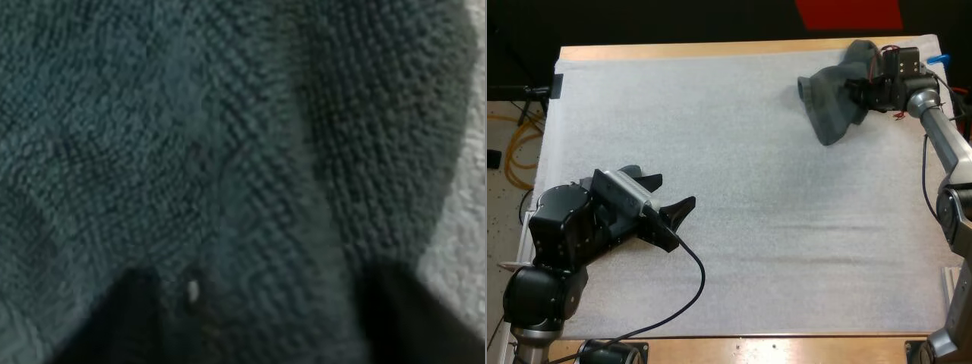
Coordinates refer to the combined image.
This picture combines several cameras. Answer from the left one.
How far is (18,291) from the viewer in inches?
6.18

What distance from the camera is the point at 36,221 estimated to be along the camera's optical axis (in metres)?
0.159

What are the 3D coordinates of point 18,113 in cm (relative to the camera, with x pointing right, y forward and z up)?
(-5.2, 16.2, 1.6)

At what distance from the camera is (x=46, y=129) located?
159 mm

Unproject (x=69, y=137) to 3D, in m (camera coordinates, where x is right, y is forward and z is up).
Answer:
(-0.039, 0.156, 0.010)

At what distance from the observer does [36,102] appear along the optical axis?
161 millimetres

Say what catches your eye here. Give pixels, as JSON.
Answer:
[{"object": "terry cloth", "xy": [175, 84]}]

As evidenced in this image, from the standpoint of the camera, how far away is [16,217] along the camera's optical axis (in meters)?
0.161

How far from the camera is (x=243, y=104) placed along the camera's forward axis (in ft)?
0.416

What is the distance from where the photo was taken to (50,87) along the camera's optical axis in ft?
0.525

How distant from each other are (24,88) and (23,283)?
0.147 ft

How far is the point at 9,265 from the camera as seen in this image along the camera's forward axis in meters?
0.159
